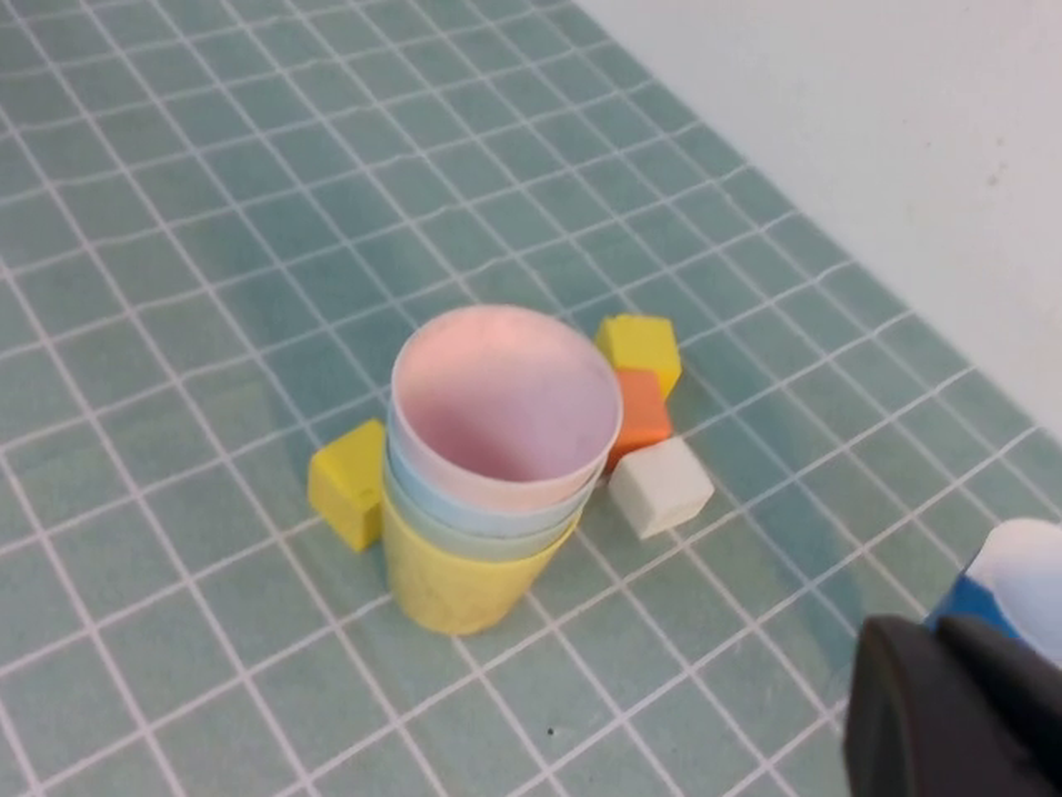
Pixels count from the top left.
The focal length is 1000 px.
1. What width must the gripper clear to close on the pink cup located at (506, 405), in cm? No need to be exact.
Approx. 8 centimeters.
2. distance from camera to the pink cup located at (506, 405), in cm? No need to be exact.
Approx. 38 centimeters.
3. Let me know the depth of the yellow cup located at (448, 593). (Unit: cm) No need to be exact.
Approx. 38 centimeters.
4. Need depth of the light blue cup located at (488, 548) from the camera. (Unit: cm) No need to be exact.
Approx. 35 centimeters.
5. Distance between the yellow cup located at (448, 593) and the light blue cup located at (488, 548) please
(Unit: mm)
Approx. 44 millimeters.
